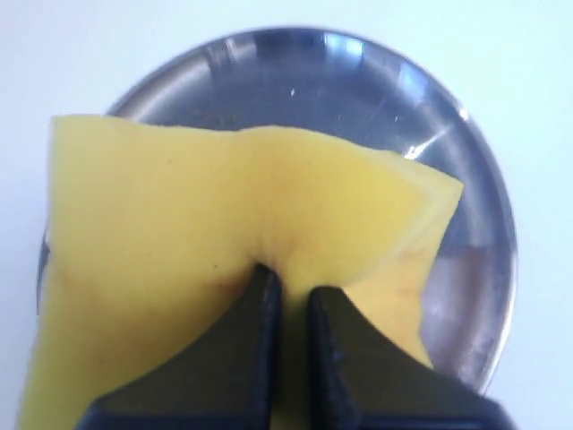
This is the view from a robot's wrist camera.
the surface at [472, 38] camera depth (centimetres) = 24.4
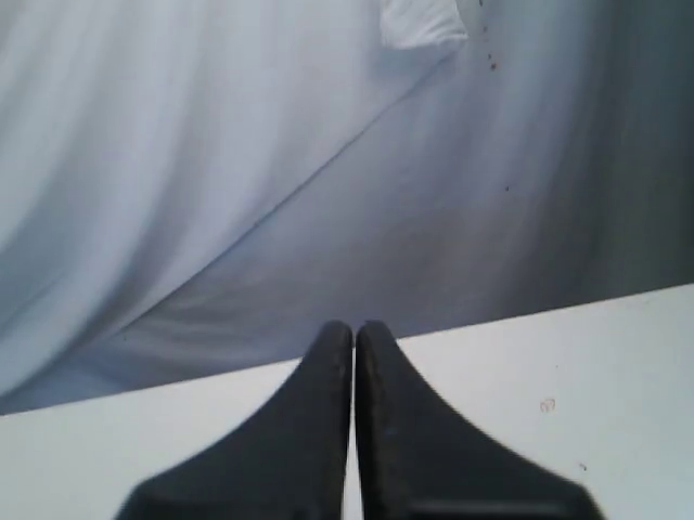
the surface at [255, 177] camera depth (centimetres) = 110.6
